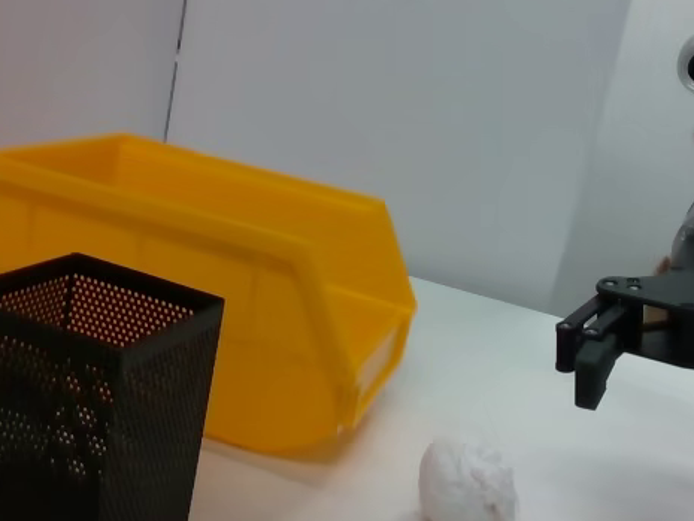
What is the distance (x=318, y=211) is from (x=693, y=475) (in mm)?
279

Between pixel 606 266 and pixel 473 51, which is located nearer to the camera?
pixel 473 51

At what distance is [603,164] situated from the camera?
8.252 ft

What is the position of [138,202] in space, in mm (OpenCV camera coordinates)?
(-103, -29, 453)

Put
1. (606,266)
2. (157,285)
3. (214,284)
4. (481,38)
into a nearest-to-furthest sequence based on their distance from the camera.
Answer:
(157,285)
(214,284)
(481,38)
(606,266)

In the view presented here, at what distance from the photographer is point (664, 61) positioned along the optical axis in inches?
94.40

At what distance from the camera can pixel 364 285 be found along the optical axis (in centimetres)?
56.9

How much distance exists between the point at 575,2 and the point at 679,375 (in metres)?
0.333

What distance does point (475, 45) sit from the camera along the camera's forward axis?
32.21 inches

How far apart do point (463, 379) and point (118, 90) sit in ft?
1.303

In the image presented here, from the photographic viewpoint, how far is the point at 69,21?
698 mm

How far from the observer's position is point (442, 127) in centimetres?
84.3

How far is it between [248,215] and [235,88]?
33.7 cm

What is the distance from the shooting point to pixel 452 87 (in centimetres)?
83.2

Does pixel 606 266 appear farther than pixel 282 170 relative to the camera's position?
Yes

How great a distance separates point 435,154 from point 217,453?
0.452 m

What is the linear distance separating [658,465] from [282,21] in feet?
1.712

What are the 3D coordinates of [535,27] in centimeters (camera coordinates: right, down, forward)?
(16.8, -20.8, 80.4)

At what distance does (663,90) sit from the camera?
7.937 feet

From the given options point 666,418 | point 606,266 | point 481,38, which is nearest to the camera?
point 666,418

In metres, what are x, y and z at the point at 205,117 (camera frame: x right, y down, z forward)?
(-0.139, -0.141, 0.896)

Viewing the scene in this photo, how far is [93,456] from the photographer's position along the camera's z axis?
31.1 centimetres

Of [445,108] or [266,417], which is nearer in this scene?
[266,417]
